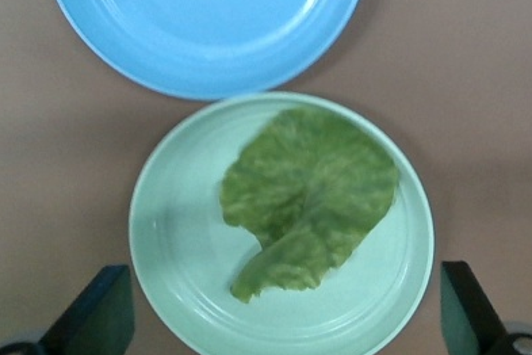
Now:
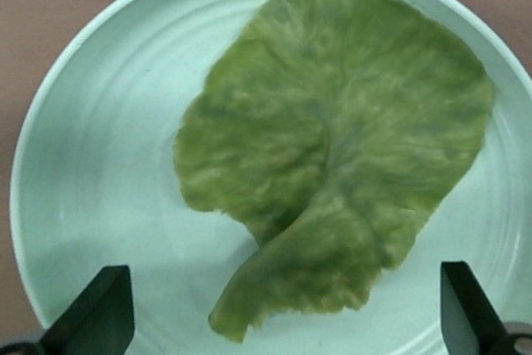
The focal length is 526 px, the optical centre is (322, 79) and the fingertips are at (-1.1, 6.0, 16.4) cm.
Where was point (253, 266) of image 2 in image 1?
[258, 259]
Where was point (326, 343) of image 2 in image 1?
[296, 309]
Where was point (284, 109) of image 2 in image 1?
[282, 172]
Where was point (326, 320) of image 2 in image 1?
[297, 294]
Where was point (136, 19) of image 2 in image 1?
[204, 121]
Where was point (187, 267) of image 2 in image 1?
[220, 257]
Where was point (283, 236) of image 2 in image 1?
[275, 244]
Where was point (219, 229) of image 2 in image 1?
[241, 237]
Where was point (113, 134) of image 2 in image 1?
[185, 178]
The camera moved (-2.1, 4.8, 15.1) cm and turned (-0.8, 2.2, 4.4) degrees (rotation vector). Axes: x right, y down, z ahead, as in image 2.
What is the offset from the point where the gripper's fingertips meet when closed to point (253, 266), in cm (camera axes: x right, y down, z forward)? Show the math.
Same point in image 1: (258, 259)
Lens distortion: small
With the camera's turn undone = (258, 259) rotated by (0.8, -2.2, -4.4) degrees = (252, 257)
Disparity in y = 257 - 266 = -9 px, too small to triangulate
Estimated depth ≈ 20.0 cm
Right of the camera = (x - centre x) × depth / focal length = (253 - 322) × 20.0 / 526 = -2.6 cm
Down from the camera = (y - centre y) × depth / focal length = (266 - 79) × 20.0 / 526 = 7.1 cm
Offset = (right, down, depth) - fingertips = (-2.6, 7.1, 20.0) - (-1.1, 6.0, 16.4) = (-1.5, 1.1, 3.6) cm
Between the fingers? no
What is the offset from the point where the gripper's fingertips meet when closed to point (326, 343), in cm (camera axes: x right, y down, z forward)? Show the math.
Same point in image 1: (296, 309)
Lens distortion: small
With the camera's turn undone = (296, 309) rotated by (0.8, -2.2, -4.4) degrees = (293, 303)
Disparity in y = 303 - 343 = -40 px
Pixels from centre = 303 - 79 = 224 px
Depth = (focal length × move down - pixels from centre × move ahead) / disparity = (526 × 4.8 - 224 × 15.1) / (-40) = (2524.8 - 3382.4) / (-40) = -857.6 / (-40) = 21.4 cm
Right of the camera = (x - centre x) × depth / focal length = (326 - 322) × 21.4 / 526 = 0.2 cm
Down from the camera = (y - centre y) × depth / focal length = (343 - 79) × 21.4 / 526 = 10.7 cm
Offset = (right, down, depth) - fingertips = (0.2, 10.7, 21.4) - (-1.1, 6.0, 16.4) = (1.3, 4.7, 5.0) cm
Between the fingers? no
